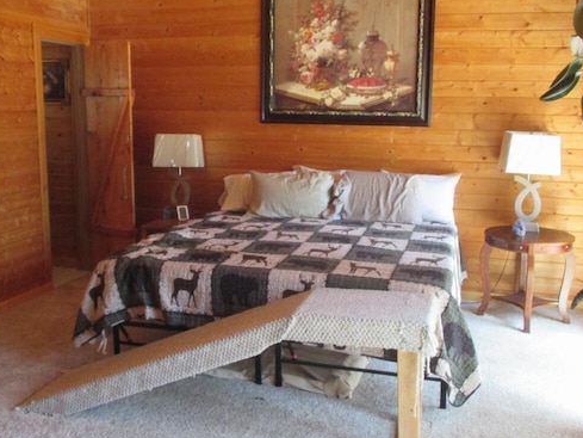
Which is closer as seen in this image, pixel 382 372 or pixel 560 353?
pixel 382 372

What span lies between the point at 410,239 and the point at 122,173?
243 centimetres

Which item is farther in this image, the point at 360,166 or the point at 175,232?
the point at 360,166

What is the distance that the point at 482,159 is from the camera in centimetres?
437

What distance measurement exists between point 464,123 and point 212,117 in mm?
1955

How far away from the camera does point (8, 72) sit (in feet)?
13.4

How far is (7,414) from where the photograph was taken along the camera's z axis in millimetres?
2788

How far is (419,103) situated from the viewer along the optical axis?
4.40 meters

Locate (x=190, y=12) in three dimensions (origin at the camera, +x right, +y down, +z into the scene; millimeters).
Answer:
(-817, -1663, 4771)

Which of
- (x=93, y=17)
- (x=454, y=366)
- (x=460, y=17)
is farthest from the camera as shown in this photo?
(x=93, y=17)

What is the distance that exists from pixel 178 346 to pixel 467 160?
8.89ft

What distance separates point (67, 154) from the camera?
5279 mm

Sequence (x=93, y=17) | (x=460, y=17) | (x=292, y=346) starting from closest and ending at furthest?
(x=292, y=346), (x=460, y=17), (x=93, y=17)

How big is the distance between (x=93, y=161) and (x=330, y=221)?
2163 mm

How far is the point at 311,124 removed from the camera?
15.2 ft

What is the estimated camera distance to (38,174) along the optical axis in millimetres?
4479

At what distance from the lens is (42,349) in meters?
3.53

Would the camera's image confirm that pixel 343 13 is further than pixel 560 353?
Yes

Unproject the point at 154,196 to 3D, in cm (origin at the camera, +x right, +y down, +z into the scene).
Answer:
(-118, -20, 512)

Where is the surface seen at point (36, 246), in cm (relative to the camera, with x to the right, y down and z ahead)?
(-194, 21, 452)

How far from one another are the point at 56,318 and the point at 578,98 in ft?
12.6

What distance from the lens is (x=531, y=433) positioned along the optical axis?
2719 mm

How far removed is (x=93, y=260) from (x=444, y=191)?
2.94 m
